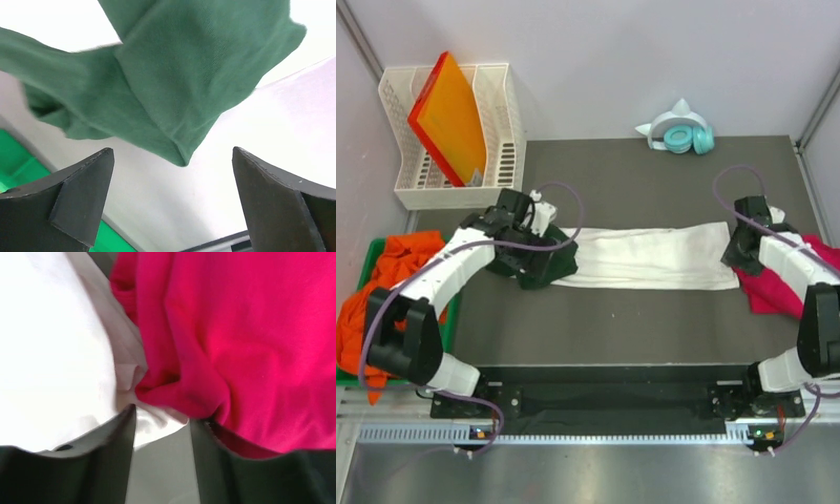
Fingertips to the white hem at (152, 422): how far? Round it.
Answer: 2 cm.
